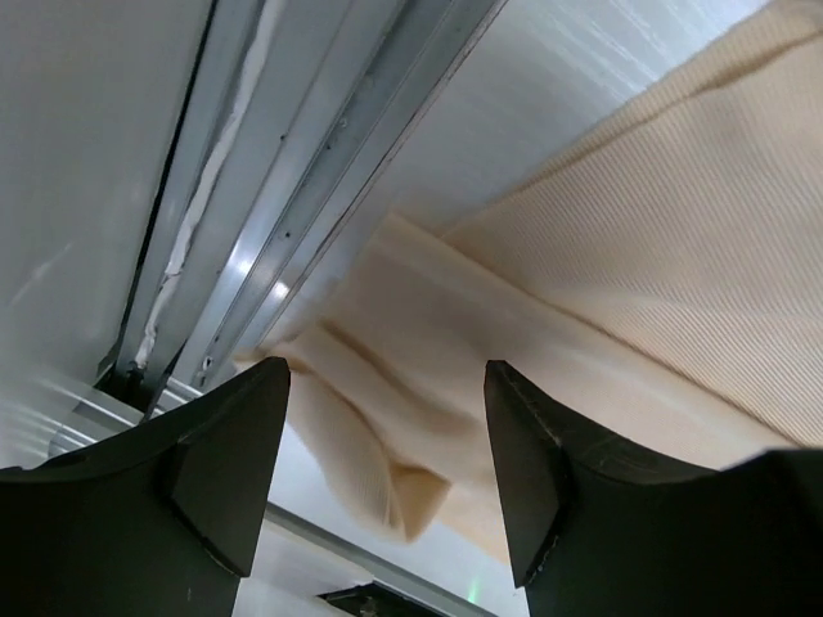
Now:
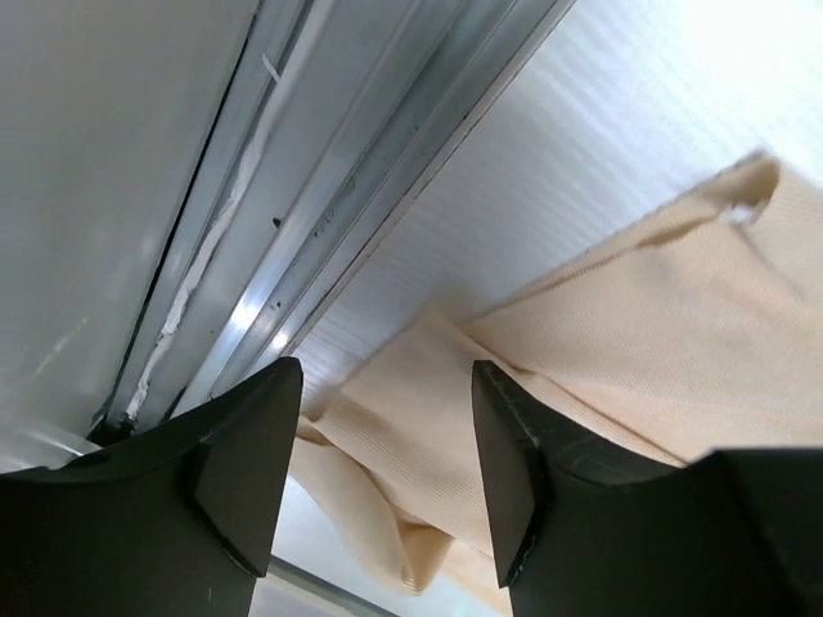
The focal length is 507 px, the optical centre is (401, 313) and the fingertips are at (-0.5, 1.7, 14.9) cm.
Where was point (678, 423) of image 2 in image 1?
[727, 347]
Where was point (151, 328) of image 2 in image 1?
[154, 268]
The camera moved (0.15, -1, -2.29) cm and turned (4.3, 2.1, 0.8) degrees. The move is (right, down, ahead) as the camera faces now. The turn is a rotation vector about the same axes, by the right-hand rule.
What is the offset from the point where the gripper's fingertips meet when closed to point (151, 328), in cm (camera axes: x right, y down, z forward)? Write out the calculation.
In image 1: (154, 268)
Lens distortion: small
Without the rotation = (154, 268) rotated by (-4.3, -2.1, -0.8) degrees = (131, 309)
Disparity in x = 131 - 151 = -20 px
Pixels from centre = 131 - 401 = -270 px
Depth = (focal length * move right - pixels from centre * move ahead) / disparity = (507 * 0.15 - (-270) * (-2.29)) / (-20) = (76.05 - 618.3) / (-20) = -542.25 / (-20) = 27.1 cm
Right of the camera = (x - centre x) * depth / focal length = (151 - 401) * 27.1 / 507 = -13.4 cm
Down from the camera = (y - centre y) * depth / focal length = (328 - 313) * 27.1 / 507 = 0.8 cm
Offset = (right, down, depth) - fingertips = (-13.4, 0.8, 27.1) - (-0.5, 1.7, 14.9) = (-12.9, -0.9, 12.2) cm
Would closing now pinch that exact spot? no
